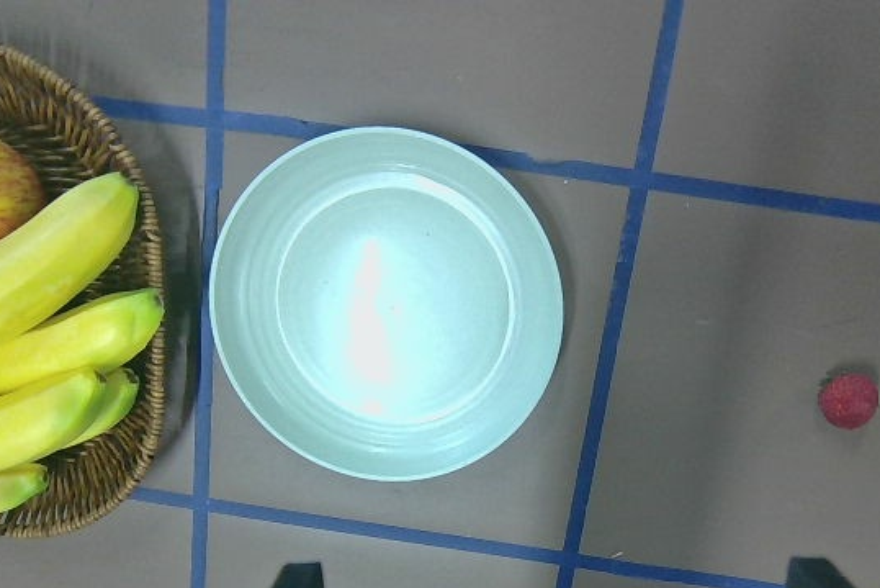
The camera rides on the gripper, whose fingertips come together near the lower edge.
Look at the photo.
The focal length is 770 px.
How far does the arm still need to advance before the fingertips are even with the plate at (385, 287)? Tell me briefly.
292 millimetres in the pointing direction.
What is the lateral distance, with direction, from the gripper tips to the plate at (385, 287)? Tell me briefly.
Probably 83 millimetres left.
